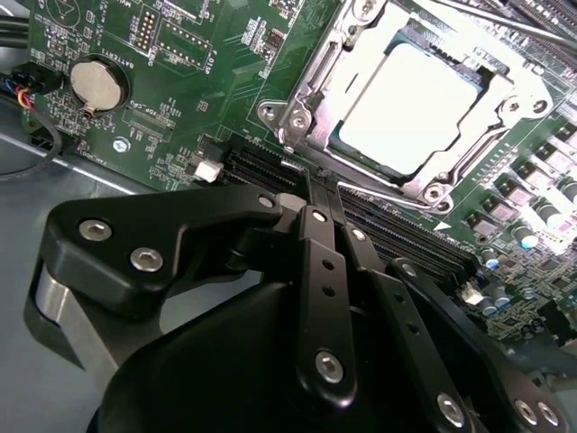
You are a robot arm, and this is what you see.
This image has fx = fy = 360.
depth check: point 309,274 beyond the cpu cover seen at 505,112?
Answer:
Nope.
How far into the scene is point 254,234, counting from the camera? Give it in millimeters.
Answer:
Depth: 108 mm.
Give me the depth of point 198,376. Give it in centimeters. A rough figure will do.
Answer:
Roughly 6 cm.
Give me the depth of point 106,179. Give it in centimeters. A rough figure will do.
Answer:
It's roughly 17 cm from the lens.
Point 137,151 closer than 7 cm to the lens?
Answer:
Nope.
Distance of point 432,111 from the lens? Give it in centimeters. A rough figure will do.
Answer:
Point 432,111 sits about 14 cm away.
